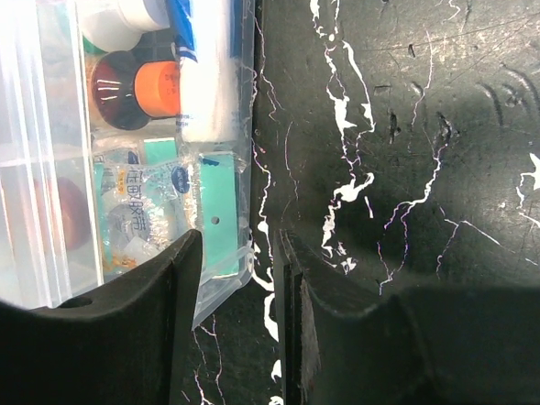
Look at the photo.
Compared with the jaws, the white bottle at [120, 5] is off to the left.
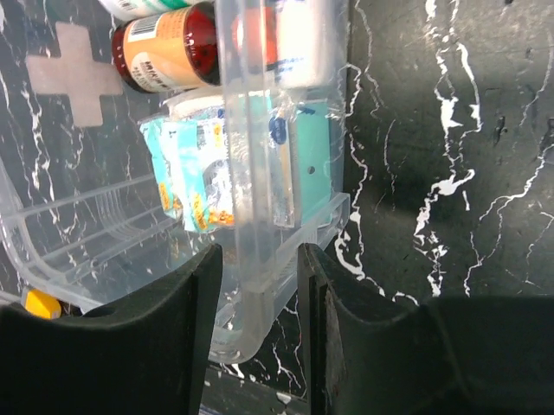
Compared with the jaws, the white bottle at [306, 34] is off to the right.
